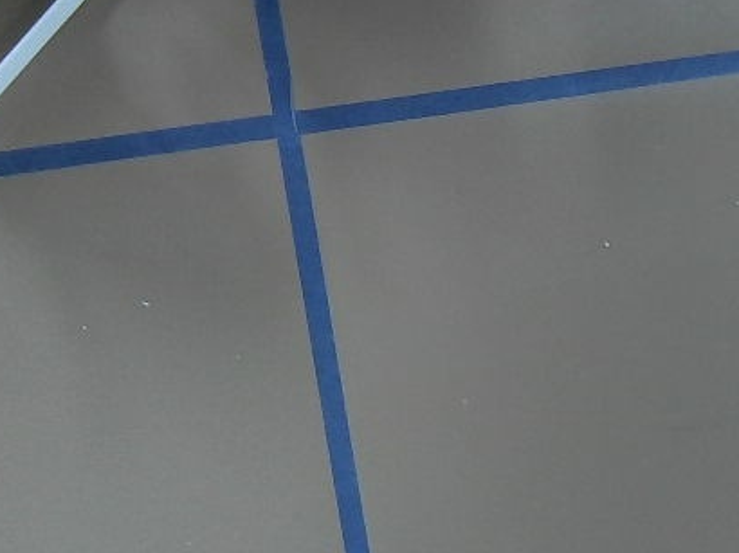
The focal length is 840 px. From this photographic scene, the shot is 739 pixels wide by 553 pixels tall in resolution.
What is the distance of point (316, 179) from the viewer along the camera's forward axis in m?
0.34

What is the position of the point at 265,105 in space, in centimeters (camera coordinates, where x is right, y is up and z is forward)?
(-4.1, 6.9, 34.4)

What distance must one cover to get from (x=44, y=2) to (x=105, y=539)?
8.37 inches

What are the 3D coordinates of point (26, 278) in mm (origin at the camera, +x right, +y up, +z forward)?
(-134, -1, 341)

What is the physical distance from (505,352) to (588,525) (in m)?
0.08

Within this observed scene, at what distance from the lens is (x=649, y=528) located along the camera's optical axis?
349 millimetres

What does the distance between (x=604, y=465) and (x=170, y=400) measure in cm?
18.2

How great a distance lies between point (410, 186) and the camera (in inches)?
13.62

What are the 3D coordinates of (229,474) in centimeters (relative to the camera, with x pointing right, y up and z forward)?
(-5.6, -8.0, 34.3)

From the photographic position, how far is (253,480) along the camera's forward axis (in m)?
0.34

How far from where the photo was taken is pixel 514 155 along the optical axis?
34.7 centimetres

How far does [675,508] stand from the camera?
0.35 m

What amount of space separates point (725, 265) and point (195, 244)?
222mm

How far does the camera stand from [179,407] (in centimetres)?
34.3

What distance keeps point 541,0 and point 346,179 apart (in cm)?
11.0

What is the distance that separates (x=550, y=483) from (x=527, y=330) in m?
0.07

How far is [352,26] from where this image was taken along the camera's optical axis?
345 millimetres

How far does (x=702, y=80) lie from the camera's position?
350 millimetres
